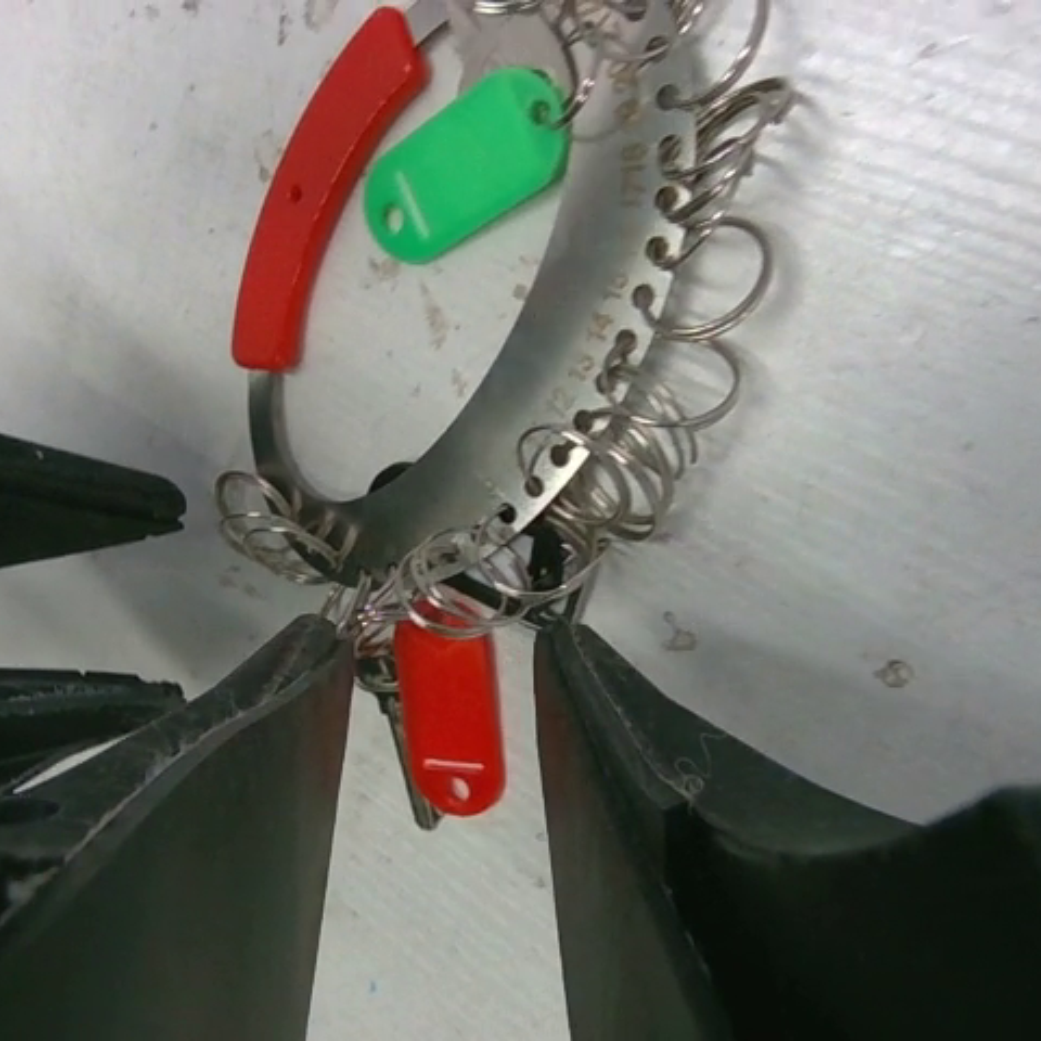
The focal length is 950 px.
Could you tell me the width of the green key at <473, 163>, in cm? 2.3 centimetres
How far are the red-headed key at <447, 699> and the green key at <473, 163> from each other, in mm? 108 millimetres
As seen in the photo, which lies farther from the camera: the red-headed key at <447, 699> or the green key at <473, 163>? the red-headed key
